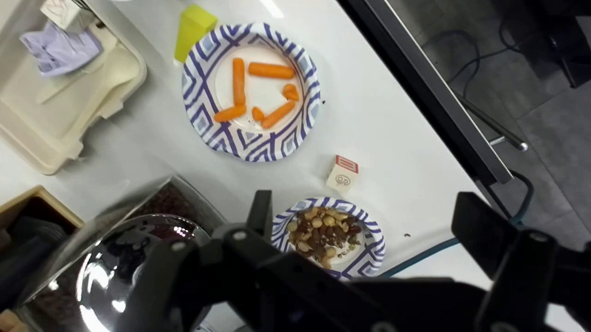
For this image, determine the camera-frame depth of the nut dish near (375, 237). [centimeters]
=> I'd estimate 41.2 cm.
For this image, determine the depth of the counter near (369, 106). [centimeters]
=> I'd estimate 38.1 cm.
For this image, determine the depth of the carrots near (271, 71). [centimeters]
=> I'd estimate 36.7 cm.
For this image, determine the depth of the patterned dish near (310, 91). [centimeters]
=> I'd estimate 34.6 cm.
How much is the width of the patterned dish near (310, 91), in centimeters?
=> That'd be about 14.8 cm.
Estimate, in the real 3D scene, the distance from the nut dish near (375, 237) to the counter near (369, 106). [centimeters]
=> About 15.8 cm, straight-line.
